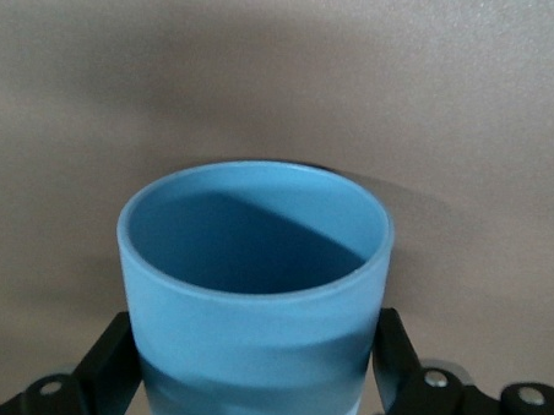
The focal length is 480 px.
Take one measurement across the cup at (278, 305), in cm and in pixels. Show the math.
True span: about 6.6 cm
Edges: (129, 305), (380, 305)
Span in the image = 380 - 129 = 251 px
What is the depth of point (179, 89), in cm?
14.8
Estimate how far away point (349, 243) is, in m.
0.154
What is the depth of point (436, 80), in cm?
14.2
